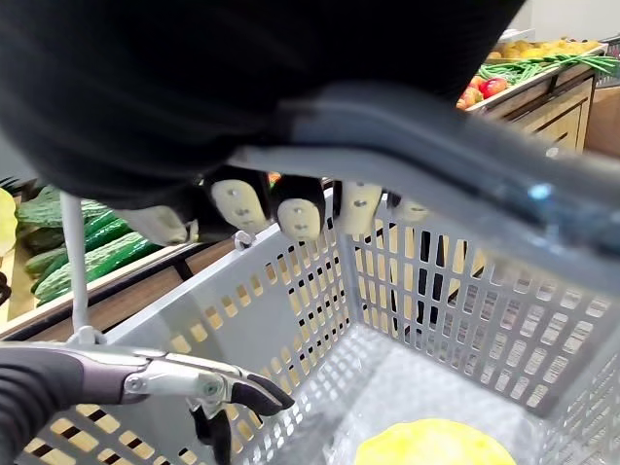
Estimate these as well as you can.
Is the gap between the camera and the spot at pixel (614, 429) smaller than 400 millimetres?
yes
Figure out the depth difference between the spot at pixel (178, 325) and the closer spot at pixel (229, 196)
Seen from the camera, the spot at pixel (178, 325) lies further off than the spot at pixel (229, 196) by about 119 millimetres.
Tell me how far into the scene the spot at pixel (315, 384) sits, measured from the camera.
The depth of the spot at pixel (315, 384) is 330 millimetres.
Find the depth of the spot at pixel (199, 345).
The estimated depth of the spot at pixel (199, 345) from the camera is 218 millimetres.
Are the camera and the spot at pixel (553, 263) more than 24 millimetres apart?
yes
Depth estimate for the spot at pixel (110, 289), please.
Looking through the camera, the spot at pixel (110, 289) is about 387 millimetres away.
